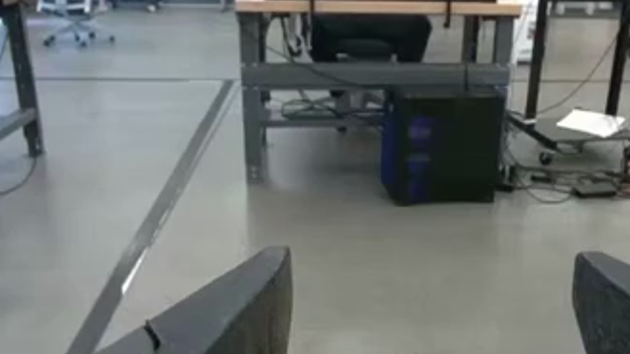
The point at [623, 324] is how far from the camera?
8 cm
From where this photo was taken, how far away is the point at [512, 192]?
231 cm
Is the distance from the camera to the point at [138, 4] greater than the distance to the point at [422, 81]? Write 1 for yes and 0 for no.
1
